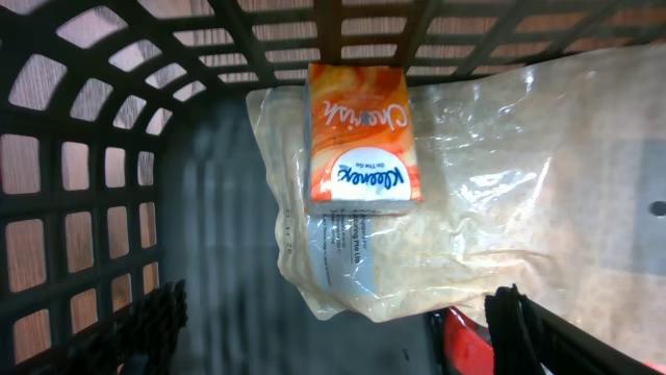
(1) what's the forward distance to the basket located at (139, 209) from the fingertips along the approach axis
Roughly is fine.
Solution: 9 cm.
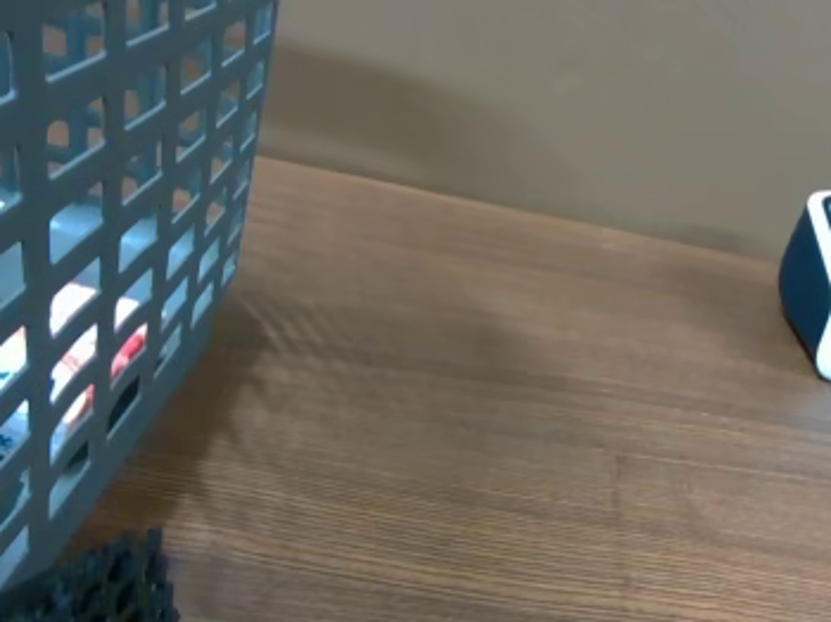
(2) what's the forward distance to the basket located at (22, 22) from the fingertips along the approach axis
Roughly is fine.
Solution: 9 cm.
